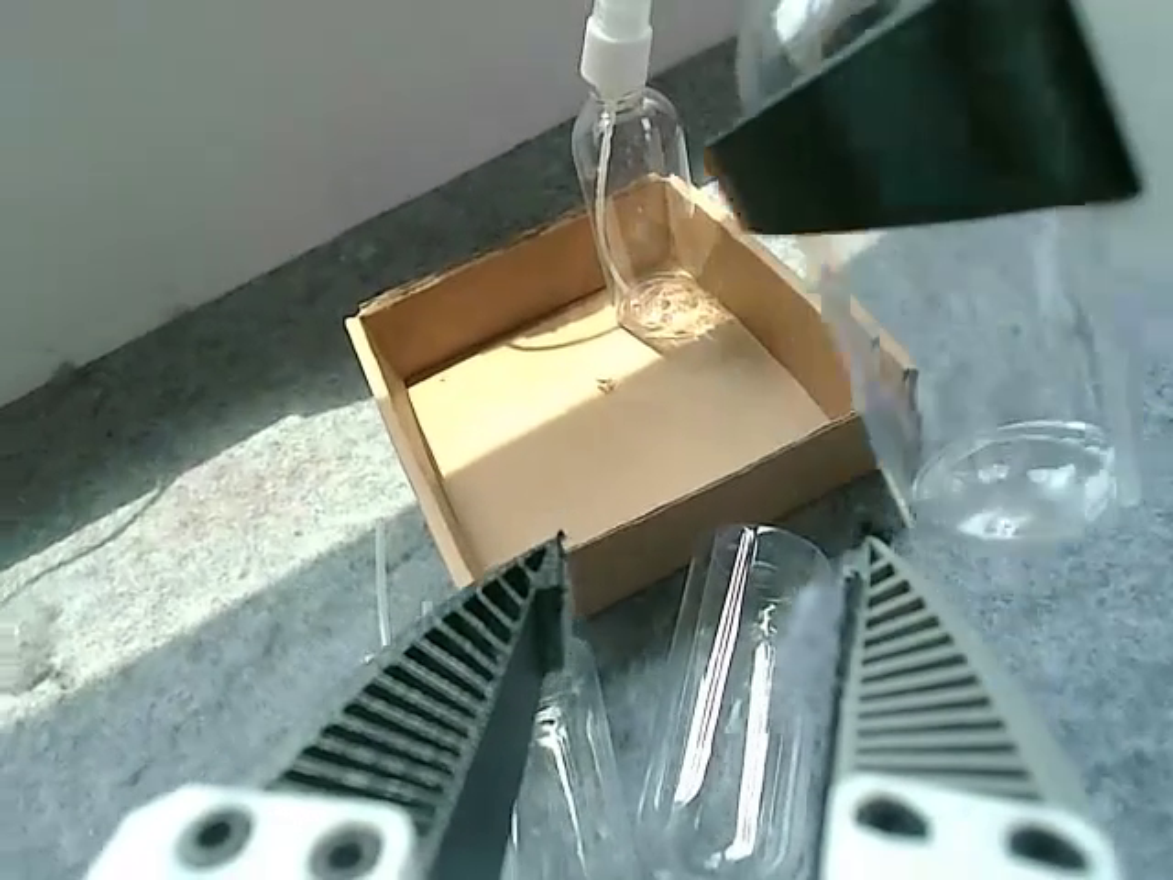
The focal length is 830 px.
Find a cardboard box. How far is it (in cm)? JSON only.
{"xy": [536, 420], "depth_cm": 33.1}
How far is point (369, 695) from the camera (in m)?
0.097
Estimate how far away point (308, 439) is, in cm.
35.3
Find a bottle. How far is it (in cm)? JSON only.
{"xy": [629, 147], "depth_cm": 29.5}
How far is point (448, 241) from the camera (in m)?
0.427
